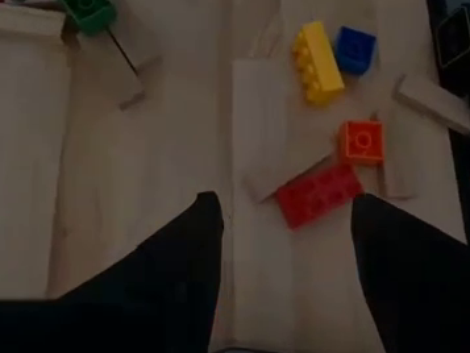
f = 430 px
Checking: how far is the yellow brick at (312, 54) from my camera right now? 0.357 m
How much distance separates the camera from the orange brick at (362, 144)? 0.355 m
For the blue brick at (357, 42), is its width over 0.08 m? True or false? false
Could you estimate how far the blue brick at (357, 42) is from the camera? 0.376 m
